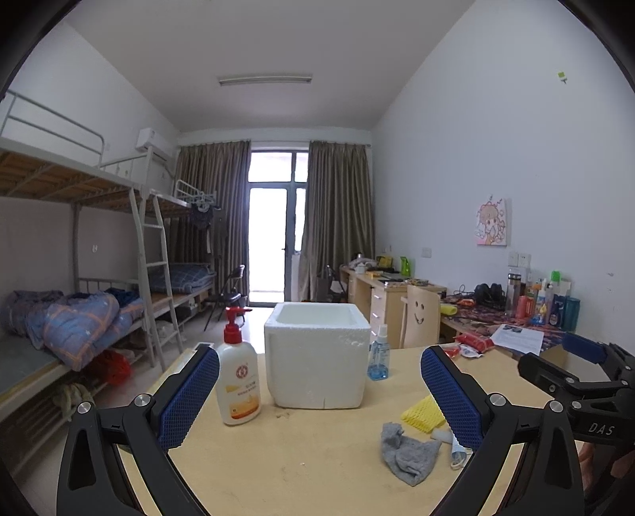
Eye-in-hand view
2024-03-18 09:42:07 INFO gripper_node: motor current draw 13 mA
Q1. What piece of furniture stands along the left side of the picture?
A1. It is a metal-framed bunk bed with a ladder.

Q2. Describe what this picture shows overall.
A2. A dormitory-style room with bunk beds on the left, desks along the right wall, a curtained glass door at the back, and a table in front holding a white box, bottles and cloths, with black gripper jaws in the foreground.

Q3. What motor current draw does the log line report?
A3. The log line reports a motor current draw of 13 mA.

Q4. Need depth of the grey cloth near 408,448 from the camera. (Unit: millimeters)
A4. Approx. 256 millimetres.

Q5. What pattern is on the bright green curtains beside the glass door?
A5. The curtains beside the glass door are not bright green; they are a plain greyish brown.

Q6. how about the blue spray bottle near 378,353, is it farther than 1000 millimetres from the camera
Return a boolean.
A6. False

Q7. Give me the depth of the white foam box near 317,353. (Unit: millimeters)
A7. Approx. 373 millimetres.

